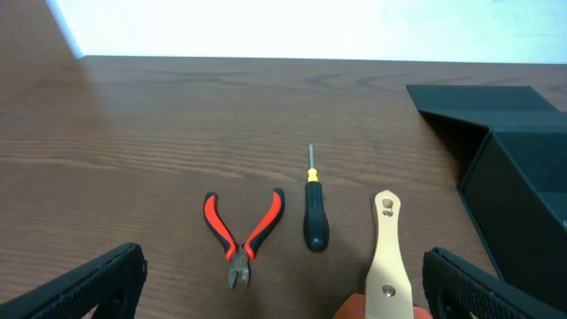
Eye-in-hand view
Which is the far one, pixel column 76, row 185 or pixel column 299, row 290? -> pixel column 76, row 185
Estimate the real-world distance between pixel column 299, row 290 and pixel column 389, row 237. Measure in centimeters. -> approximately 9.1 cm
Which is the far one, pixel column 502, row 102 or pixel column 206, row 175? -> pixel column 502, row 102
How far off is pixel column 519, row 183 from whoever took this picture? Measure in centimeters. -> approximately 22.0 cm
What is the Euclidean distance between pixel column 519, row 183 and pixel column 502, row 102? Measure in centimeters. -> approximately 29.0 cm
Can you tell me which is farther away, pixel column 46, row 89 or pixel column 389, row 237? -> pixel column 46, row 89
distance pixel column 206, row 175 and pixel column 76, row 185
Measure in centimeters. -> approximately 15.6 cm
